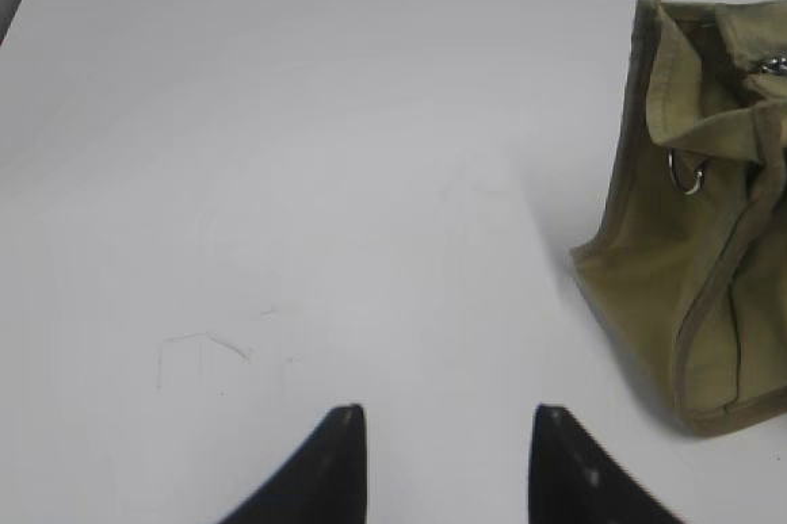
From the fingertips, the distance to the bag at (x=724, y=264) comes to 9.4 inches.
